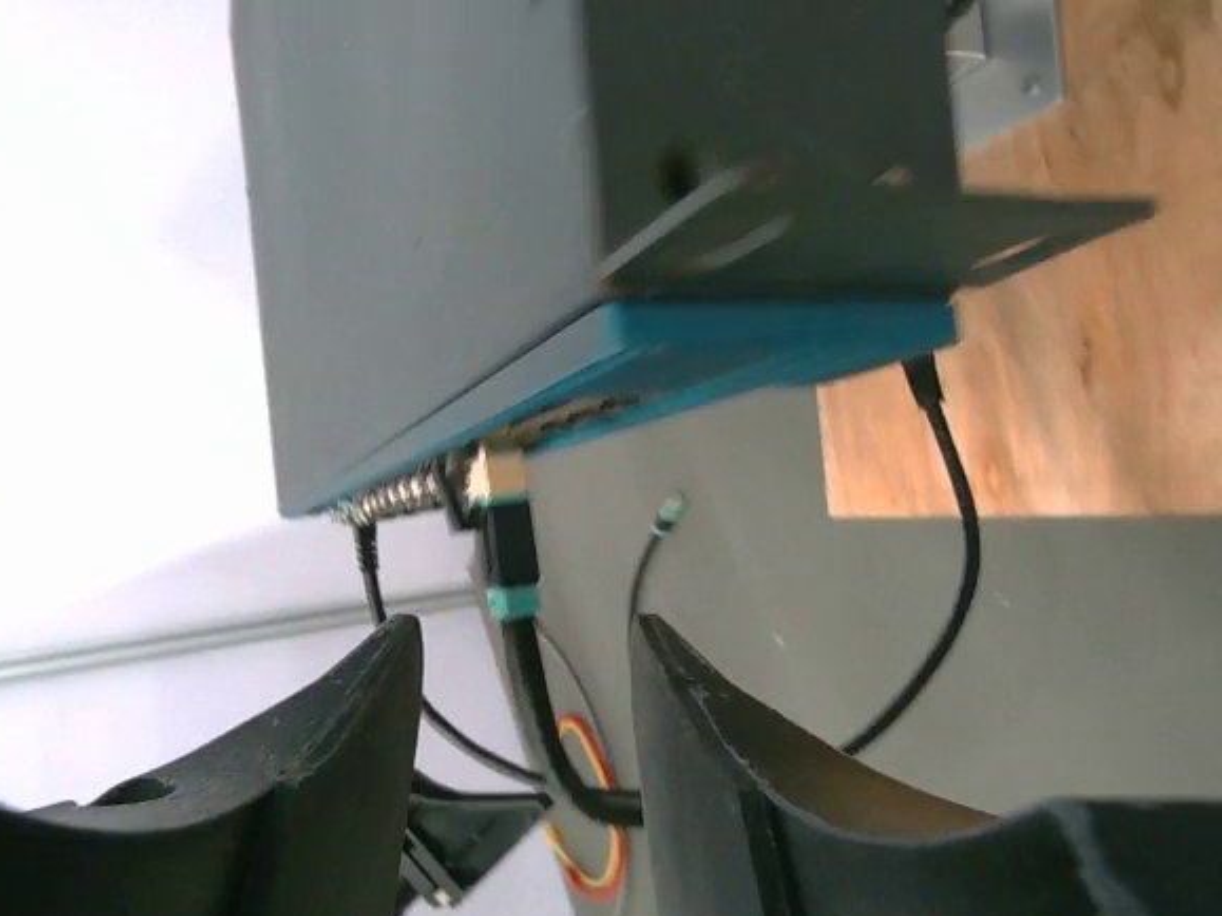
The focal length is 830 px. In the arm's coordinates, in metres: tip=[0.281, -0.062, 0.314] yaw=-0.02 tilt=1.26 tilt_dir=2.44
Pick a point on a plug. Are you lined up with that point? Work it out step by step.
Plug: pixel (507, 551)
Where the gripper would land if lowered vertically: (525, 625)
Gap right in the picture ≈ -0.005 m
Gap up in the picture ≈ 0.013 m
Picture right, in the arm's axes = (cos(yaw), sin(yaw)) = (cos(-0.02), sin(-0.02)) = (1.000, -0.020)
Picture up, in the arm's axes = (-sin(yaw), cos(yaw)) = (0.020, 1.000)
Move = gap right × picture right + gap up × picture up = -0.005 × (1.000, -0.020) + 0.013 × (0.020, 1.000) = (-0.005, 0.013) m
New position = tip + move = (0.281, -0.062) + (-0.005, 0.013) = (0.276, -0.049) m
Length of the move = √((-0.005)² + 0.013²) = 0.014 m
Lined up (within 0.02 m)? 0.014 < 0.02, so yes
